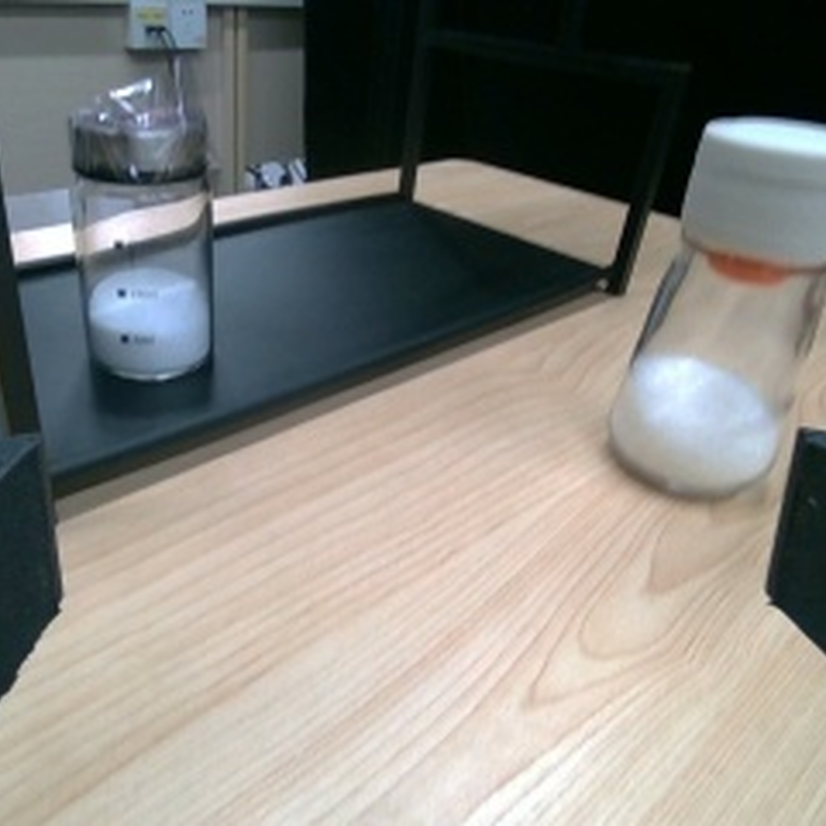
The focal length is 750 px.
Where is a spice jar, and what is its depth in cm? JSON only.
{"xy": [782, 177], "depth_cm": 27.2}
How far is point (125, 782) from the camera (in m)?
0.214
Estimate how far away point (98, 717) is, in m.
0.232
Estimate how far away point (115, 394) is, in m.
0.374
